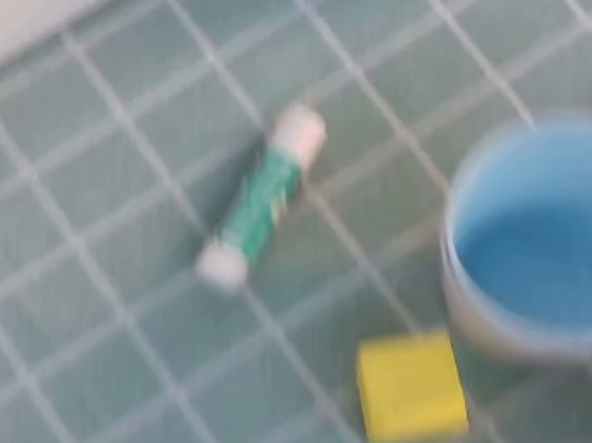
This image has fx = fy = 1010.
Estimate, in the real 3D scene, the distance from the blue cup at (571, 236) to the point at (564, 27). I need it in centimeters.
Best guess: 10.7 centimeters.
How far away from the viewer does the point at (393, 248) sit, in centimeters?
The point at (393, 248) sits about 43.0 centimeters away.
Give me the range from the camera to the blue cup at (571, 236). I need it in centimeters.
40.7 centimeters or so.
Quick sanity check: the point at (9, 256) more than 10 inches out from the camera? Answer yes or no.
yes
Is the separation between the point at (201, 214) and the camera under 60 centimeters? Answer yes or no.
yes
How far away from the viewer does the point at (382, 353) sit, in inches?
14.9 inches from the camera.
